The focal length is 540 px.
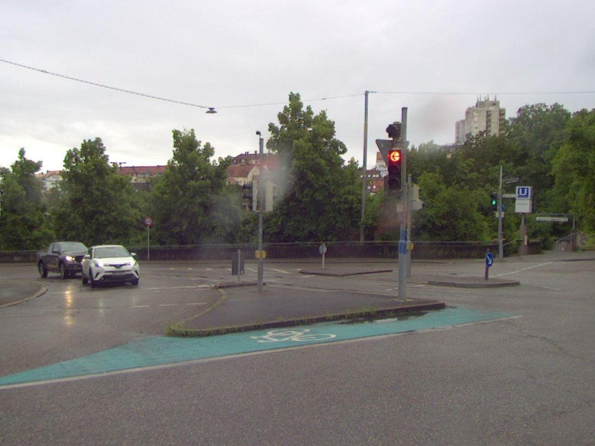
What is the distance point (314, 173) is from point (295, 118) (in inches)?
165

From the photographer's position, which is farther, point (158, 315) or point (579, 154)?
point (579, 154)

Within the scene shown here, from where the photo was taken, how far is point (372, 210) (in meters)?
31.7

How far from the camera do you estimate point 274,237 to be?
38.3m

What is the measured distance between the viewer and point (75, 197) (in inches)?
1699

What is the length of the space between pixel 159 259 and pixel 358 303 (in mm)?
27897

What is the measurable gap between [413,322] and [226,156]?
31.9m

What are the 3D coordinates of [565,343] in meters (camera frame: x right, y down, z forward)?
(3.53, 1.55, 7.73)

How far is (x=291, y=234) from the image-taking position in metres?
35.5

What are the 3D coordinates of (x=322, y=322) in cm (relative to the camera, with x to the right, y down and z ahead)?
(40, 161, 927)

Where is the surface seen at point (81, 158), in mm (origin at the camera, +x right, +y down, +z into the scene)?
(-17973, -5208, 43426)

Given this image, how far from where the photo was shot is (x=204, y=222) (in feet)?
127

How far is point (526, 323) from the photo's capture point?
936cm

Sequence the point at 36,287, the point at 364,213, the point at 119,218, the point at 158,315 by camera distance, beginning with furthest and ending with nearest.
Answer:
1. the point at 119,218
2. the point at 364,213
3. the point at 36,287
4. the point at 158,315

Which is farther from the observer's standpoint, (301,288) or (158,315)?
(301,288)

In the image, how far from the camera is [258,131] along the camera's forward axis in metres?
16.1

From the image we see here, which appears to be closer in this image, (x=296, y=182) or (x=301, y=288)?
(x=301, y=288)

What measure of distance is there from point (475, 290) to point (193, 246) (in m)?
26.6

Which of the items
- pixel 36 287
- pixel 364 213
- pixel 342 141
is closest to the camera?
pixel 36 287

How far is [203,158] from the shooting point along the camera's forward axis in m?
40.6

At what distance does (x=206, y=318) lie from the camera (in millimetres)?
8870

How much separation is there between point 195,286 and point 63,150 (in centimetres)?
3097

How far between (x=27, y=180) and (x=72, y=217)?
855cm
